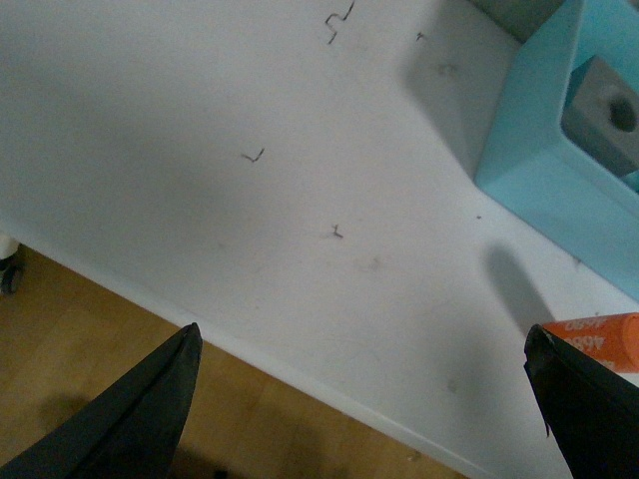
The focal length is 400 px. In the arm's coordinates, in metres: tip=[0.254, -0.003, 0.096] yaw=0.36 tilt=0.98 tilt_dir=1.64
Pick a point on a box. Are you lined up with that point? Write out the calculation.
Box: pixel (539, 170)
Going straight down, the gripper lands at: (214, 378)
Offset right in the picture ≈ 0.236 m
Offset up in the picture ≈ 0.173 m
Picture right, in the arm's axes = (cos(yaw), sin(yaw)) = (cos(0.36), sin(0.36)) = (0.936, 0.352)
Picture up, in the arm's axes = (-sin(yaw), cos(yaw)) = (-0.352, 0.936)
Move = offset right · picture right + offset up · picture up = 0.236 · (0.936, 0.352) + 0.173 · (-0.352, 0.936) = (0.160, 0.245) m
Goal = tip + move = (0.254, -0.003) + (0.160, 0.245) = (0.414, 0.242) m
Distance to move = √(0.160² + 0.245²) = 0.293 m
Lined up (within 0.02 m)? 0.293 ≥ 0.02, so no
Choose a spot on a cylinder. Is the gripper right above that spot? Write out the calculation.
Cylinder: pixel (594, 340)
Going straight down, the gripper lands at: (214, 378)
Offset right in the picture ≈ 0.283 m
Offset up in the picture ≈ 0.036 m
Picture right, in the arm's axes = (cos(yaw), sin(yaw)) = (cos(0.36), sin(0.36)) = (0.936, 0.352)
Picture up, in the arm's axes = (-sin(yaw), cos(yaw)) = (-0.352, 0.936)
Move = offset right · picture right + offset up · picture up = 0.283 · (0.936, 0.352) + 0.036 · (-0.352, 0.936) = (0.252, 0.133) m
Goal = tip + move = (0.254, -0.003) + (0.252, 0.133) = (0.506, 0.130) m
Distance to move = √(0.252² + 0.133²) = 0.285 m
Lined up (within 0.02 m)? 0.285 ≥ 0.02, so no
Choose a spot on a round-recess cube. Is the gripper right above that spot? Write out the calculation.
Round-recess cube: pixel (604, 111)
Going straight down, the gripper lands at: (214, 378)
Offset right in the picture ≈ 0.318 m
Offset up in the picture ≈ 0.249 m
Picture right, in the arm's axes = (cos(yaw), sin(yaw)) = (cos(0.36), sin(0.36)) = (0.936, 0.352)
Picture up, in the arm's axes = (-sin(yaw), cos(yaw)) = (-0.352, 0.936)
Move = offset right · picture right + offset up · picture up = 0.318 · (0.936, 0.352) + 0.249 · (-0.352, 0.936) = (0.210, 0.345) m
Goal = tip + move = (0.254, -0.003) + (0.210, 0.345) = (0.464, 0.342) m
Distance to move = √(0.210² + 0.345²) = 0.404 m
Lined up (within 0.02 m)? 0.404 ≥ 0.02, so no
